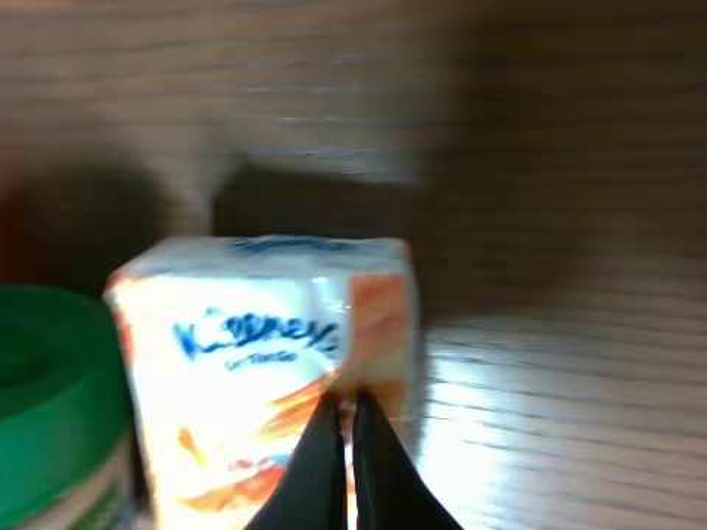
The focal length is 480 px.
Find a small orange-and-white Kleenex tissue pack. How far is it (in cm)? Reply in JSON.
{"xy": [264, 321], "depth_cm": 8.7}
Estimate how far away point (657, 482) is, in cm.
10.3
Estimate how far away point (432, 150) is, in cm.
9.5
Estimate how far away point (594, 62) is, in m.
0.083
